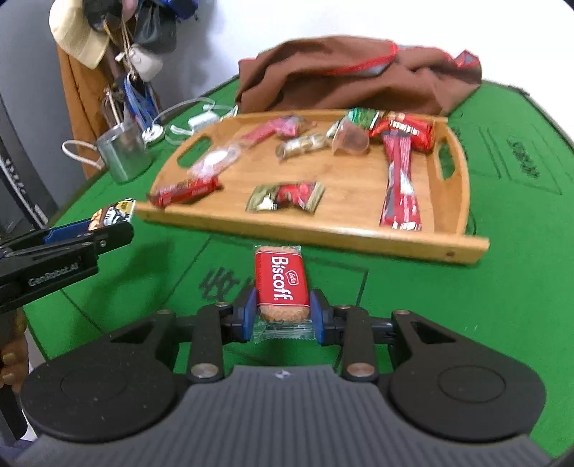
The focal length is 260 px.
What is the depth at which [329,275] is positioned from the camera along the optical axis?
0.211 m

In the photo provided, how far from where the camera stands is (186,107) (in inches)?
26.82

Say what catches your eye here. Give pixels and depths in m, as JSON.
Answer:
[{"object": "tray", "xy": [323, 234], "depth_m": 0.214}, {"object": "red Biscoff biscuit", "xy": [282, 284], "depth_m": 0.152}]

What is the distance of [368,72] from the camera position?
33.7 cm

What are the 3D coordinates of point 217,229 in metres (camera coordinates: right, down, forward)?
(-0.066, 0.000, 0.264)

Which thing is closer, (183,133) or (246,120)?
(246,120)

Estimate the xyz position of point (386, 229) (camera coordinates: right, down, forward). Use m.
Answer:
(0.079, 0.000, 0.195)

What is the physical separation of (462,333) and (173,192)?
0.304 metres

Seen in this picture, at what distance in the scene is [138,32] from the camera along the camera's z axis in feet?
1.763

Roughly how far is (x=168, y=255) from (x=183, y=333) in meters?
0.197

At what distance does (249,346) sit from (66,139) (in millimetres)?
1268

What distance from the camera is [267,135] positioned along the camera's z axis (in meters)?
0.387

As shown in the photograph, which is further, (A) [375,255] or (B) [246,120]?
(B) [246,120]

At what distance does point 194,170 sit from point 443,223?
0.297 meters

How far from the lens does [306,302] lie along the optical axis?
5.63 inches

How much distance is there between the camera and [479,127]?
1.133ft

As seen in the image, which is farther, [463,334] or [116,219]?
[116,219]

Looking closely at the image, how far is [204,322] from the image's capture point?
0.270 ft
